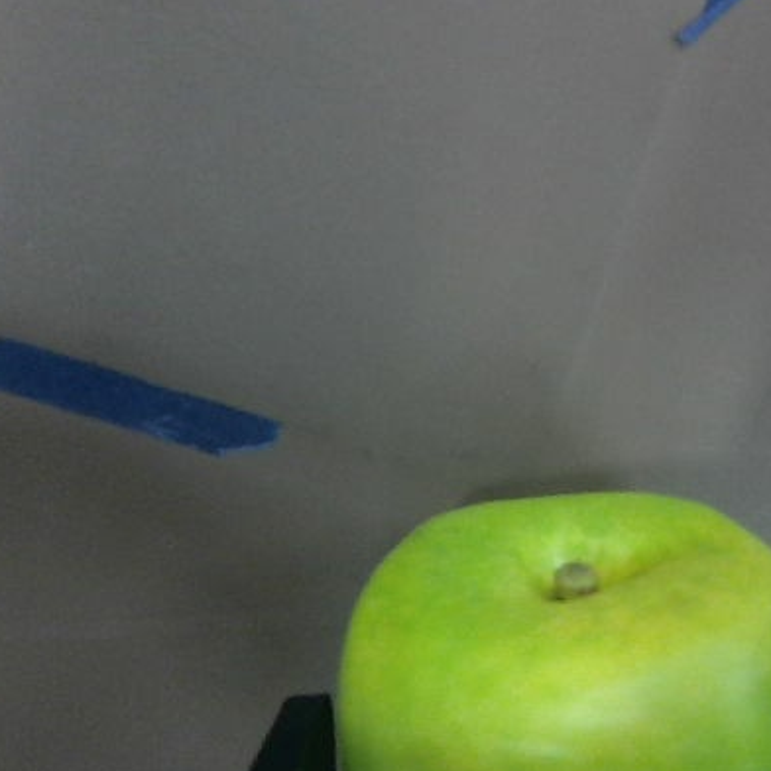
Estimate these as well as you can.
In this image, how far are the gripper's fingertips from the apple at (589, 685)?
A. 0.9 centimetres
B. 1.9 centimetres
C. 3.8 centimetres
C

